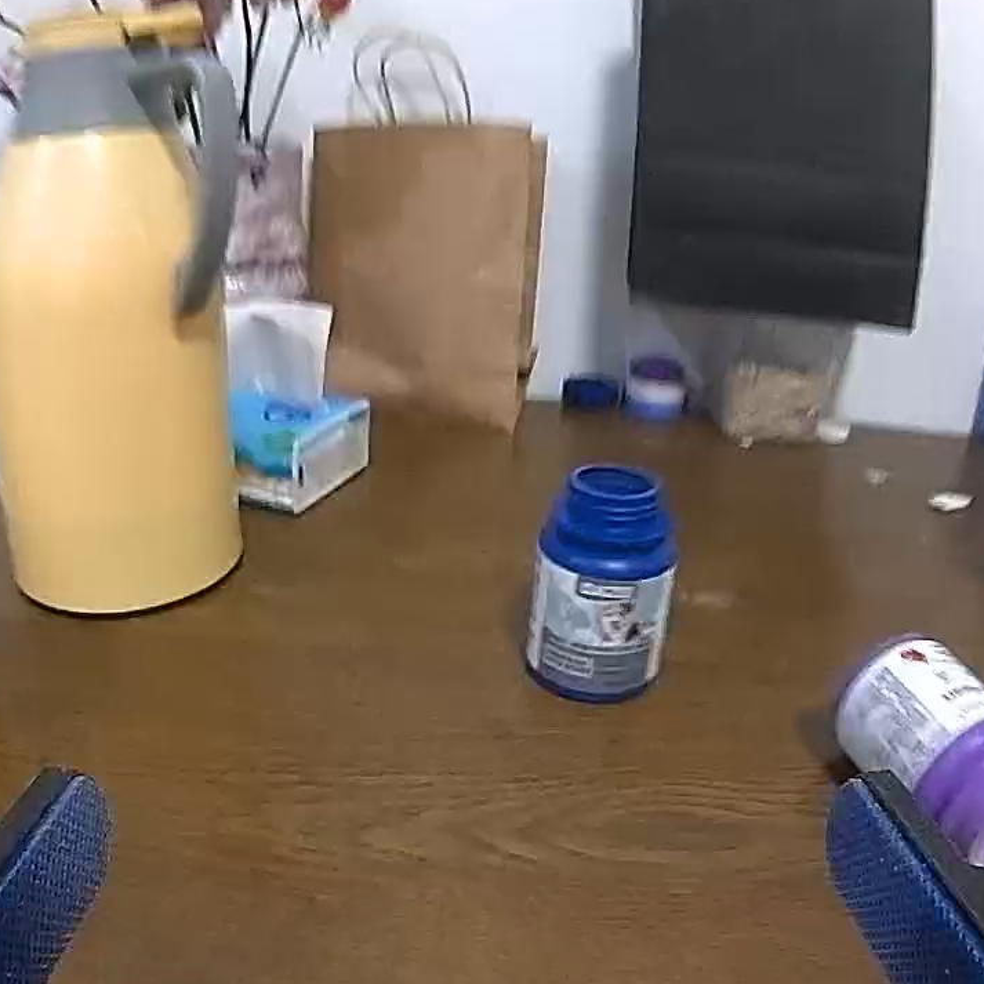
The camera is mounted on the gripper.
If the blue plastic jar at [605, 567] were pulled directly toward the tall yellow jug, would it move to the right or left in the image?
left
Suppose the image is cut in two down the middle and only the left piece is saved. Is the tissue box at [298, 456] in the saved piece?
yes
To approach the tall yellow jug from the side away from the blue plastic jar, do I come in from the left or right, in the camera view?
left
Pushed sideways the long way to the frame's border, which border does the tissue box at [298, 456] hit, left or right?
right
